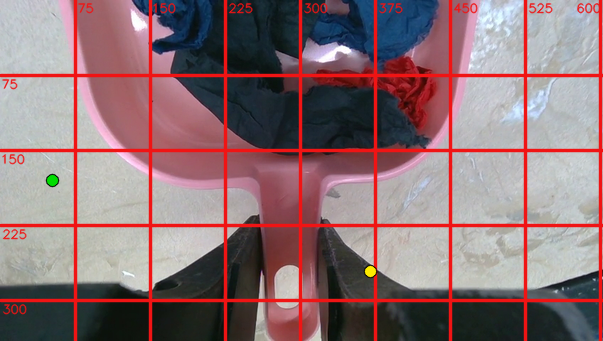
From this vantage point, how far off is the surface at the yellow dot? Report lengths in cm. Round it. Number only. 8
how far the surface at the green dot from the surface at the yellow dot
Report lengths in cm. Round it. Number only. 18
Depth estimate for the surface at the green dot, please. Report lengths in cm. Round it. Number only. 17
